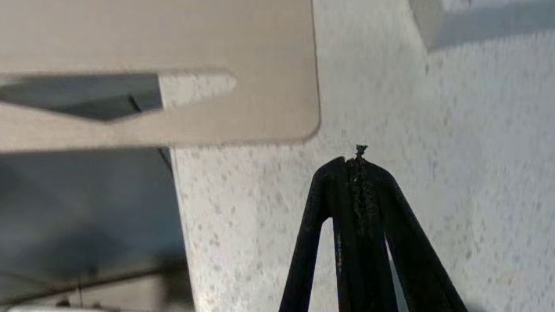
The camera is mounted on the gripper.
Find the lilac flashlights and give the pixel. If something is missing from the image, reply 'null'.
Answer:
null
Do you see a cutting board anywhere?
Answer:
yes
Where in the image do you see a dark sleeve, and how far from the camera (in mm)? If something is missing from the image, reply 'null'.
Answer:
null
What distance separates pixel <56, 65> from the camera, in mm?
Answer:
It's about 310mm away.
